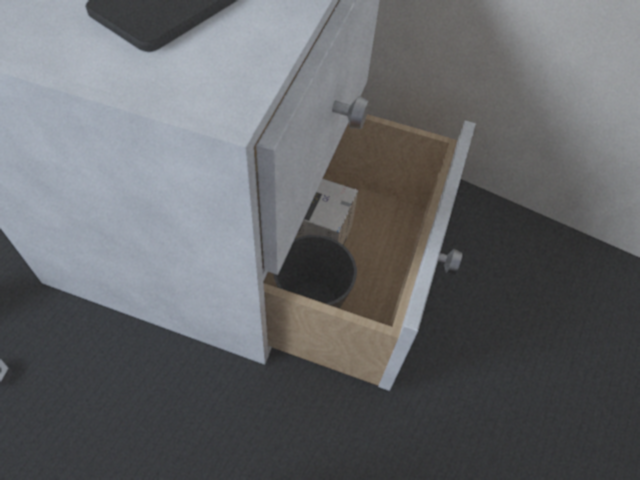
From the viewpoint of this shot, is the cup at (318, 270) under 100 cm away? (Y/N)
Y
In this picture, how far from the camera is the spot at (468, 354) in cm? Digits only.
63.4
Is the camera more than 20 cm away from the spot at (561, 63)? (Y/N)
Y
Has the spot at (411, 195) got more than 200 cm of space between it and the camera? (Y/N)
N
